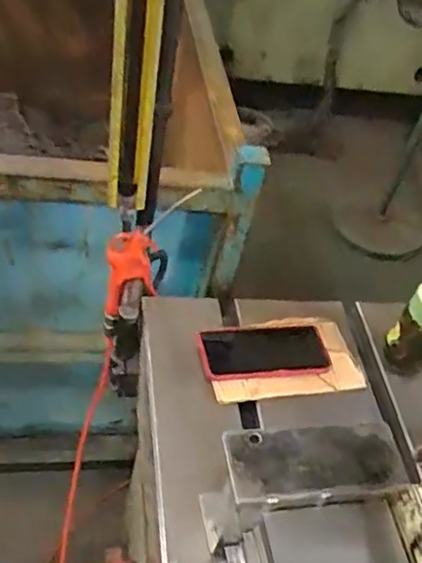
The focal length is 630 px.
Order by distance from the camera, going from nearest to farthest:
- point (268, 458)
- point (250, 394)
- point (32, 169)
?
point (268, 458), point (250, 394), point (32, 169)

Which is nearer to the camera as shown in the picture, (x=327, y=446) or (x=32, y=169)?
(x=327, y=446)

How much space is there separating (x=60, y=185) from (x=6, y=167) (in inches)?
3.46

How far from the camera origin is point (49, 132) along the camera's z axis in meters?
1.88

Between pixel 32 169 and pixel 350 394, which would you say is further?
pixel 32 169

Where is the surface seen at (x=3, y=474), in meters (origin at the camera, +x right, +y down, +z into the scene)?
(-0.569, 0.528, 1.659)

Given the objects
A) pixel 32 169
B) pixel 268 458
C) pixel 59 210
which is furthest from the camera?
pixel 59 210

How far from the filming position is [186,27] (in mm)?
1091

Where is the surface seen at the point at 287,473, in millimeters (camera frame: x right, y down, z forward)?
(70, 176, 566)

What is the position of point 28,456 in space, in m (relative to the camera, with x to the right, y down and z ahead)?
(-0.485, 0.465, 1.620)

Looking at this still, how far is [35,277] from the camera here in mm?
1226

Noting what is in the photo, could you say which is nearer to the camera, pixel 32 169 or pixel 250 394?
pixel 250 394

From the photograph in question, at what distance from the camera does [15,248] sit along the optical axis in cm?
118.6

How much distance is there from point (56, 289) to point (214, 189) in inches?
15.39

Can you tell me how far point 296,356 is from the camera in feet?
2.69

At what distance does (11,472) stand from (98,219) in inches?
35.25

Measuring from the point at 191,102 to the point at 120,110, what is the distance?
638mm

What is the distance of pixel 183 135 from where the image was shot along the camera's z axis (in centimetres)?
145.9

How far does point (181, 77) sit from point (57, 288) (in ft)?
1.55

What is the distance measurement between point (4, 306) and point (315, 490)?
0.88 meters

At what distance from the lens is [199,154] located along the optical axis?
5.067 ft

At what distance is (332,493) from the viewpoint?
1.822 ft

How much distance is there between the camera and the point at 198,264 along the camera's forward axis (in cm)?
121.7
